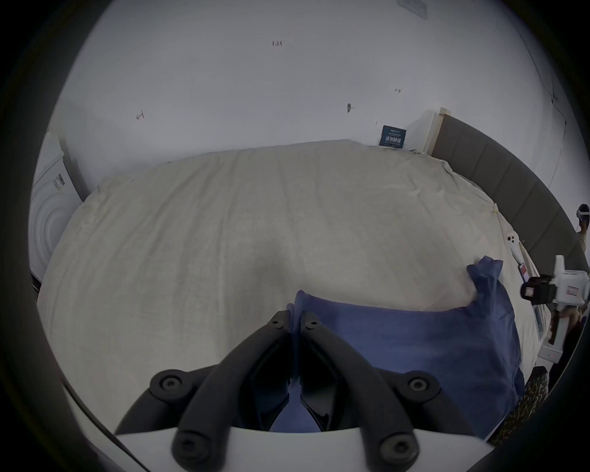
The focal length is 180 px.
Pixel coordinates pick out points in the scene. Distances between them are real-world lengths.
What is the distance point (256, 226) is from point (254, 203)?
0.076 m

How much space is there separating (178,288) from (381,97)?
105.8cm

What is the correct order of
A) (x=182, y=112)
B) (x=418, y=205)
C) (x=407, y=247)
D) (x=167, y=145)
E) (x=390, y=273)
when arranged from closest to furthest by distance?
(x=390, y=273)
(x=407, y=247)
(x=418, y=205)
(x=182, y=112)
(x=167, y=145)

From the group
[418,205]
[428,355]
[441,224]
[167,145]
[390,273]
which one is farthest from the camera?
[167,145]

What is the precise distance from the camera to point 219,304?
0.226m

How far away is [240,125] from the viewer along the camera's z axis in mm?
642

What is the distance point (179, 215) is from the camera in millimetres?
351

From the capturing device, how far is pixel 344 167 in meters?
0.533

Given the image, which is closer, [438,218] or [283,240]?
[283,240]

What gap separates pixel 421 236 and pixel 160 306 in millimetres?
530

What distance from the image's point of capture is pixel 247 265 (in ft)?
0.896

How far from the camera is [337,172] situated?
50.2 cm

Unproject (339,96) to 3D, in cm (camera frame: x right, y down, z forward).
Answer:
(20.0, -63.0, 61.1)

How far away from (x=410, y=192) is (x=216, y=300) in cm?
56.8

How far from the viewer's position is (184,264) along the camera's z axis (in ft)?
0.871

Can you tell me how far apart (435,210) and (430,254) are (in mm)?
193

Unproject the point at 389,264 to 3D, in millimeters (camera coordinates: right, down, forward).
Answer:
(171, 51, 284)

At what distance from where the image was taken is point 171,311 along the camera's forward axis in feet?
0.683

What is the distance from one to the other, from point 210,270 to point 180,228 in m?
0.144

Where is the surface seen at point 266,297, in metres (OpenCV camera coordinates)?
(-0.041, 0.089, 0.239)

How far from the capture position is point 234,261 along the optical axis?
0.276 meters

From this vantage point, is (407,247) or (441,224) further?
(441,224)

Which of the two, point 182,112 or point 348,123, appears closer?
point 182,112
